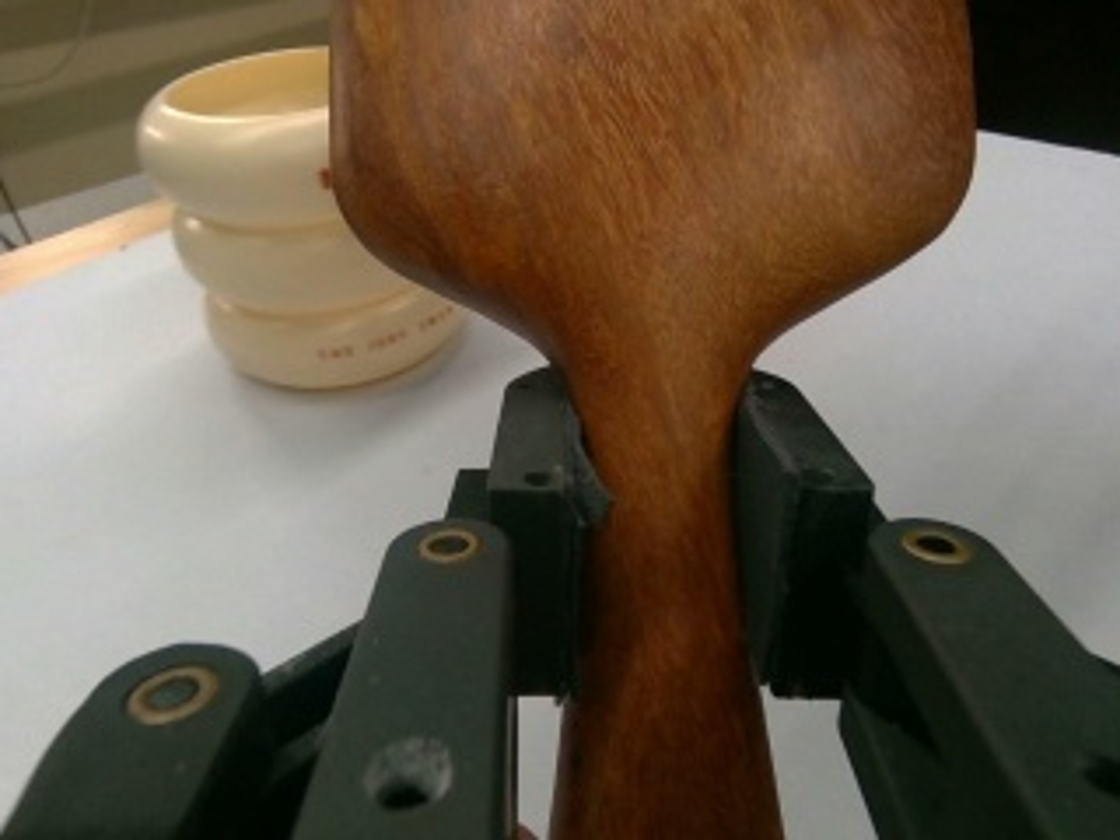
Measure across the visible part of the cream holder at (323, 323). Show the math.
Real span ≈ 12.2 cm
Opposite edges: (206, 70), (365, 378)
Apparent span = √((365 − 206)² + (378 − 70)²) = 347 px
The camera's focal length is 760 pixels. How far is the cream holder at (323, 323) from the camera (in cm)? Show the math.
Distance from the camera = focal length × real span / apparent span = 760 × 12.2 / 347 = 26.7 cm
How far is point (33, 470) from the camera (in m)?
0.260
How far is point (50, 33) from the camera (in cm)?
125.4
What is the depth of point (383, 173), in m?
0.087
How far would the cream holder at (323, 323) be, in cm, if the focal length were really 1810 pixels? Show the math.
Distance from the camera = focal length × real span / apparent span = 1810 × 12.2 / 347 = 63.6 cm
